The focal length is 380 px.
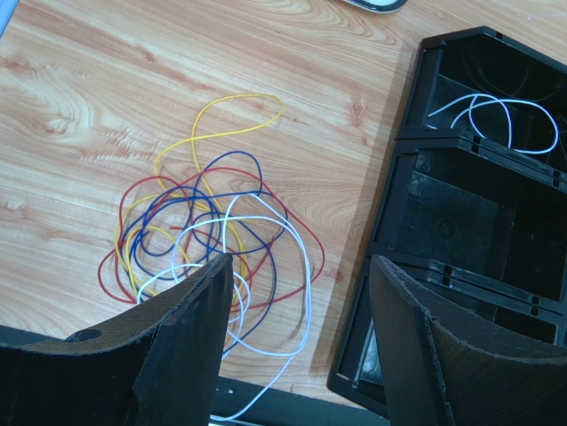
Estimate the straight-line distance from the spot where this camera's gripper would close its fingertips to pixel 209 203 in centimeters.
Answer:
21.8

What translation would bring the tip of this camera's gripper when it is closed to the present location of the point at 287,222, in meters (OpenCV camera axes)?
(-0.002, -0.012, 0.216)

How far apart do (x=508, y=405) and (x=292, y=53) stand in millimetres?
393

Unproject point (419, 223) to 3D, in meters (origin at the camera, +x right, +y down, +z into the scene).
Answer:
(0.142, 0.011, 0.393)

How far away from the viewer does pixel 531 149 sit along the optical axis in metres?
0.42

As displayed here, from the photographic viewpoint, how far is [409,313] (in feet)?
0.31

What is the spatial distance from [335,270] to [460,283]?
0.379 feet

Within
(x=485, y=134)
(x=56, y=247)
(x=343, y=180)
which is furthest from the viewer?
(x=485, y=134)

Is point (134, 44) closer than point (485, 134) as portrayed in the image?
Yes

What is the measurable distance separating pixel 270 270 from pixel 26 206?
8.30 inches

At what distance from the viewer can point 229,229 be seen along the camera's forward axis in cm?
35.6

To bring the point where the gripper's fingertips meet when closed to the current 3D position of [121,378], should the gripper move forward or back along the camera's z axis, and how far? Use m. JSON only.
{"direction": "back", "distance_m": 0.089}

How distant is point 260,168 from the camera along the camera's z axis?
0.37m

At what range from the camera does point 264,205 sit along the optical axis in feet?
1.18

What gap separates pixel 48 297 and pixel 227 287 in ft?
0.83

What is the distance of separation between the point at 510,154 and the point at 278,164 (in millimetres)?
215

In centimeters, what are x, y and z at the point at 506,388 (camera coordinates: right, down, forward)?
(3.0, 2.3, 4.9)

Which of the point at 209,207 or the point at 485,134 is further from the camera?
the point at 485,134

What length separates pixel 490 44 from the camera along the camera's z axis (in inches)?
14.28

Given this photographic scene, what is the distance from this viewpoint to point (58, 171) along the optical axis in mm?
333

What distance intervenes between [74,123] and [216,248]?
0.16 metres

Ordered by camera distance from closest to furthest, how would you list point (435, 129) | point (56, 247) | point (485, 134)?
1. point (56, 247)
2. point (435, 129)
3. point (485, 134)

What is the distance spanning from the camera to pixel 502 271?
403 millimetres

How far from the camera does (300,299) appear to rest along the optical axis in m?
0.36

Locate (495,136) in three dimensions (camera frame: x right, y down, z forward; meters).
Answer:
(0.243, -0.087, 0.427)

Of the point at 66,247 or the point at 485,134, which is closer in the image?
the point at 66,247

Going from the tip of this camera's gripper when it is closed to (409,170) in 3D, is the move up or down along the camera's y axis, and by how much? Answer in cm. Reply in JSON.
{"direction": "up", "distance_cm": 6.1}
